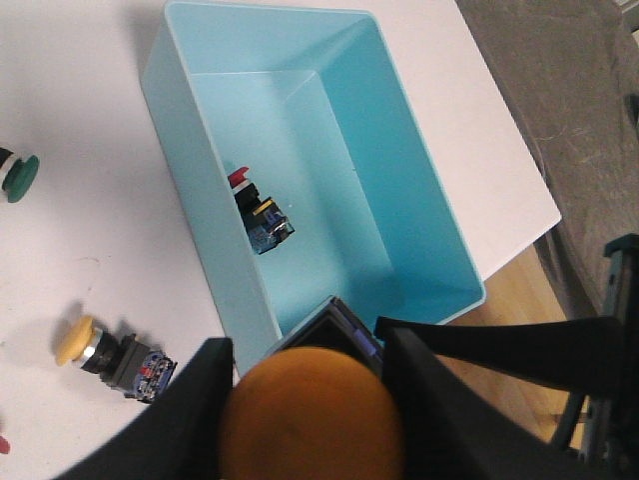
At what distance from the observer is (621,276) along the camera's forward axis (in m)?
0.172

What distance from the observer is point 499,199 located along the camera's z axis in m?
0.693

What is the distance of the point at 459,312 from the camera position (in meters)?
0.448

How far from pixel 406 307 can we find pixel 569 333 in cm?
38.8

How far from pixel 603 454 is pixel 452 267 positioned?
0.350 metres

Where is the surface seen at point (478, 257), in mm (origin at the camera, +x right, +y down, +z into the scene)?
(204, 51, 632)

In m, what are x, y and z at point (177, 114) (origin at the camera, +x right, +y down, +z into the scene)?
(-0.115, -0.083, 0.395)

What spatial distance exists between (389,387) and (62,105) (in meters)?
0.395

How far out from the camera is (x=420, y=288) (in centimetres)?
53.4

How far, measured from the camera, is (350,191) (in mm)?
553

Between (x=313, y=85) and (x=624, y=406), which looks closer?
(x=624, y=406)

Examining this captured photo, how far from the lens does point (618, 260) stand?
17.5 centimetres

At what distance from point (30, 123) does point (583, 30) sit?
3.195ft

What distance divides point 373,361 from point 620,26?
1.210 metres

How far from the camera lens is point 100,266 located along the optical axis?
388 mm

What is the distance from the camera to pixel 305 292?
1.588 ft

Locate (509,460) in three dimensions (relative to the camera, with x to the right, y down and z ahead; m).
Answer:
(0.026, 0.033, 0.068)

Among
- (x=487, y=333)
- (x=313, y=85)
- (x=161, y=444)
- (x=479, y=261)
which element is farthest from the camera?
(x=479, y=261)

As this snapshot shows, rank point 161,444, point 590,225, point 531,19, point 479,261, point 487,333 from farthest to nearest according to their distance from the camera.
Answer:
1. point 531,19
2. point 590,225
3. point 479,261
4. point 487,333
5. point 161,444

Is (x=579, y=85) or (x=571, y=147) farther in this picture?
(x=579, y=85)

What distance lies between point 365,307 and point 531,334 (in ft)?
1.208

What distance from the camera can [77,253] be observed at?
0.381 m

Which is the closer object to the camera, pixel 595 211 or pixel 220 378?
pixel 220 378
